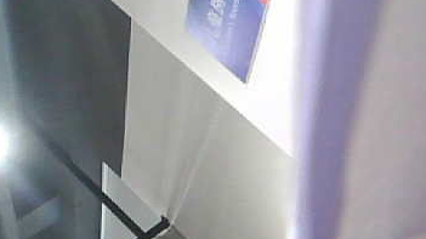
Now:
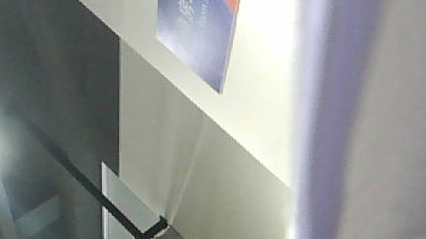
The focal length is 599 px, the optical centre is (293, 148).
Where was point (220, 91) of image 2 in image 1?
[246, 81]
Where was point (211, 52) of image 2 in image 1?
[240, 44]
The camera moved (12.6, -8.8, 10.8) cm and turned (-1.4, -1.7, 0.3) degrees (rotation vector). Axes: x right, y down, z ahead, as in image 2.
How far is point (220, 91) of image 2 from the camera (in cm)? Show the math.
Same point in image 1: (246, 81)
Lens distortion: small
With the camera's turn undone = (246, 81) rotated by (1.4, 1.7, -0.3) degrees = (263, 66)
Shift in x = 263 − 220 = 43 px
Pixels from centre = 263 − 293 = -30 px
Depth = (focal length × move right − pixels from centre × move ahead) / shift = (599 × 12.6 − (-30) × 10.8) / 43 = (7547.4 − (-324)) / 43 = 7871.4 / 43 = 183.1 cm
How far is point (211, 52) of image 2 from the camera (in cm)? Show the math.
Same point in image 1: (240, 44)
Lens distortion: small
With the camera's turn undone = (240, 44) rotated by (1.4, 1.7, -0.3) degrees = (257, 29)
Shift in x = 257 − 211 = 46 px
Pixels from centre = 257 − 293 = -36 px
Depth = (focal length × move right − pixels from centre × move ahead) / shift = (599 × 12.6 − (-36) × 10.8) / 46 = (7547.4 − (-388.8)) / 46 = 7936.2 / 46 = 172.5 cm
